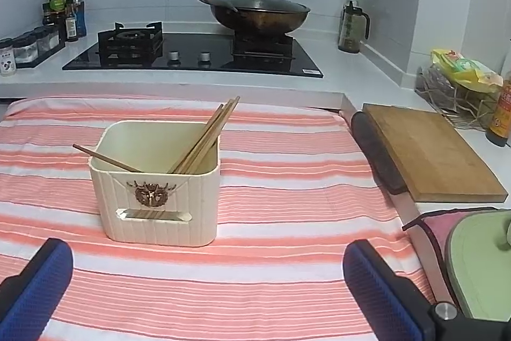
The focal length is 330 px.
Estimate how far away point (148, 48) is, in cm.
100.9
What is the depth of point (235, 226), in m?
0.468
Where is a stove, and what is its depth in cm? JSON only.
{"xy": [121, 48], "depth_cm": 99.8}
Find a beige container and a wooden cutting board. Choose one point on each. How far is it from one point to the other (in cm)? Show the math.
Beige container: at (153, 206), depth ~ 39.5 cm
Wooden cutting board: at (440, 169), depth ~ 45.2 cm
Offset in the image plane ~ 45.8 cm
Depth offset = 45.2 - 39.5 = 5.7 cm
Straight-line distance = sqrt(offset in the image plane**2 + depth offset**2) = sqrt(45.8**2 + 5.7**2) = 46.2 cm
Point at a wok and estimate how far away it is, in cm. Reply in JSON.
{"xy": [258, 12], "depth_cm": 85.3}
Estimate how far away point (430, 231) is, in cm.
35.9
